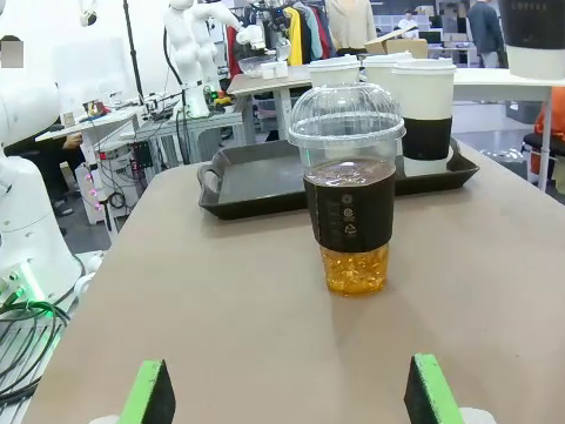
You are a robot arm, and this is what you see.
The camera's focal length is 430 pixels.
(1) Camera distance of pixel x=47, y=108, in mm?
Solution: 648 millimeters
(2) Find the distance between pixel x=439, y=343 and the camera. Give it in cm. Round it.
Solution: 29 centimeters
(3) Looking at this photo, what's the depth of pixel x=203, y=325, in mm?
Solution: 352 millimeters
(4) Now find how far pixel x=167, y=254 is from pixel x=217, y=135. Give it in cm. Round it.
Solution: 221 centimeters
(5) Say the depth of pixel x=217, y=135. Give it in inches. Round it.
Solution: 103 inches
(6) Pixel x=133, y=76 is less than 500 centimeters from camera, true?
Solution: Yes
